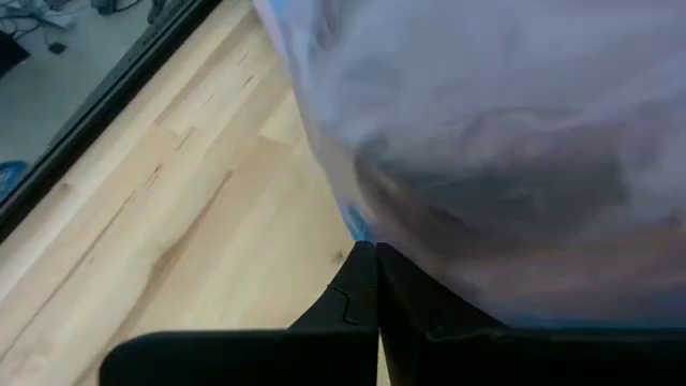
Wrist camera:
- Give me the range from the camera to the spot at pixel (236, 355). [centimetres] Format: JSON
- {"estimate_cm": 3.5}
- Can you see whether the spot at pixel (267, 316) or the spot at pixel (16, 263) is farther from the camera? Format: JSON
- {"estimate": "spot at pixel (16, 263)"}
- Roughly how far is the spot at pixel (229, 162) from the spot at pixel (279, 262) in the actual scene? [centimetres] Format: JSON
- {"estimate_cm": 12.1}
- In this image, which is closer: the spot at pixel (214, 43) or the spot at pixel (279, 262)? Format: JSON
- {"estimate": "spot at pixel (279, 262)"}
